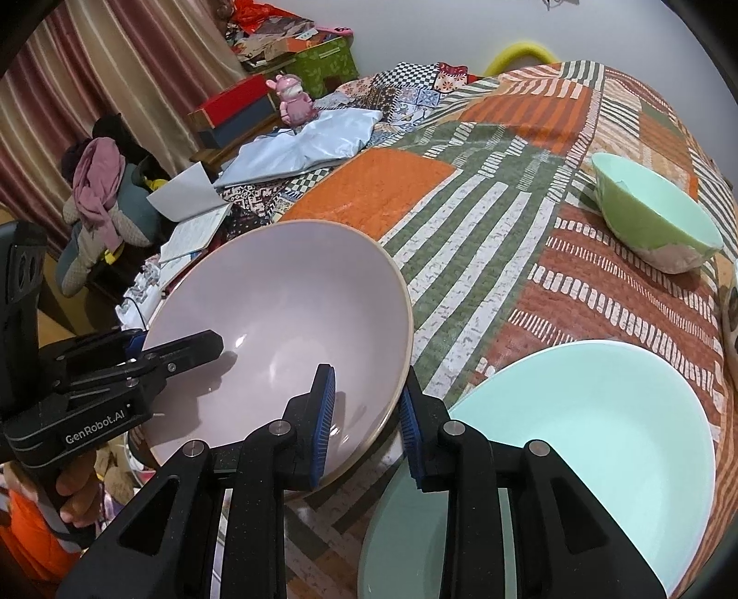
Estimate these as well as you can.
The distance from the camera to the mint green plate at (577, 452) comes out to 8.8cm.
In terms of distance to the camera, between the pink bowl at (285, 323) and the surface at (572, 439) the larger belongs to the pink bowl at (285, 323).
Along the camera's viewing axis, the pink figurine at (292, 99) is 74.4cm out.
